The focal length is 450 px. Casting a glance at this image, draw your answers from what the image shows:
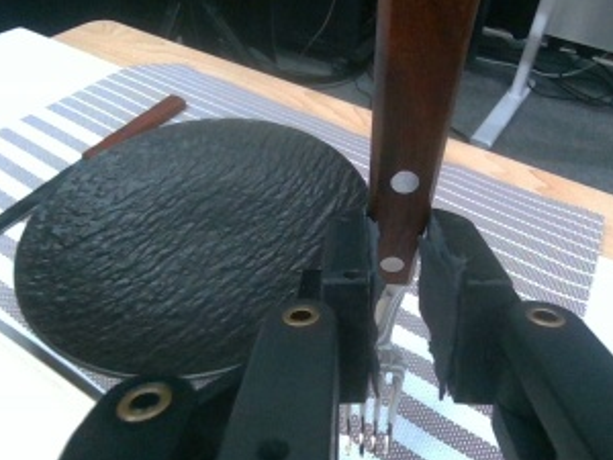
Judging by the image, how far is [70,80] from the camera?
1.450ft

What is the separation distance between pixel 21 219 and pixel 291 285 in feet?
0.638

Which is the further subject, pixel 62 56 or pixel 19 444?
pixel 62 56

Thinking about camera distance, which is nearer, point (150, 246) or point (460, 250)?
point (460, 250)

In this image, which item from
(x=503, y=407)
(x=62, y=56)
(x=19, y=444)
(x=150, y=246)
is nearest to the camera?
(x=503, y=407)

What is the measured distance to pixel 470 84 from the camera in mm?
1624

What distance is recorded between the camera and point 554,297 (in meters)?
0.256

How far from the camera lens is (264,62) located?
157.7 cm

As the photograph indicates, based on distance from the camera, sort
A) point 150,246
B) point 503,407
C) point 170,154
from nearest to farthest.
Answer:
point 503,407 < point 150,246 < point 170,154

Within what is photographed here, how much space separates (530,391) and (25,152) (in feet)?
1.325

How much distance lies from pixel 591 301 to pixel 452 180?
0.132 m

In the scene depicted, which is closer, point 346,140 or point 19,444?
point 19,444

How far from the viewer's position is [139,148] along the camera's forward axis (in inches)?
13.16

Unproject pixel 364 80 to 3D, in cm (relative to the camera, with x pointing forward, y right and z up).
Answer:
(167.8, 22.5, 57.1)

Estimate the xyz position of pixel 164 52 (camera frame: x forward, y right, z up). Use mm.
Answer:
(524, -161, 204)

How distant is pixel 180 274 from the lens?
0.269 metres

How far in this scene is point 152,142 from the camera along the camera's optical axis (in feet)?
1.109

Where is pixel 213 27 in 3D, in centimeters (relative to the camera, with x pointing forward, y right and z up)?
(148.5, -30.1, 66.5)

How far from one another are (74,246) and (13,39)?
350mm

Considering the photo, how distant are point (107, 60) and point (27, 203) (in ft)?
0.829

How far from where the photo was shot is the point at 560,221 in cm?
30.5

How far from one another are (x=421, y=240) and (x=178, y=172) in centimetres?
26.8

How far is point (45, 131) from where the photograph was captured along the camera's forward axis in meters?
0.384
